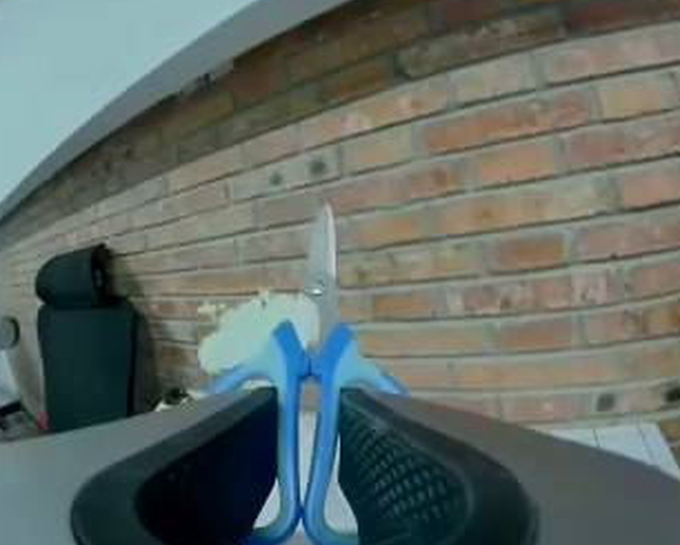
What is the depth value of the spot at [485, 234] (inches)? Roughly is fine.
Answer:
~17in
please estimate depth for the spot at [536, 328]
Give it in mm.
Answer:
~432mm
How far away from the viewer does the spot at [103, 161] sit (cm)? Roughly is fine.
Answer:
~77cm
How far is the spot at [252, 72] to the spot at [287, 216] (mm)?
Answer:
~274mm
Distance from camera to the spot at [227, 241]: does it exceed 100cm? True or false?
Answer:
false
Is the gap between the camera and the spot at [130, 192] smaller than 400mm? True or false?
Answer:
false
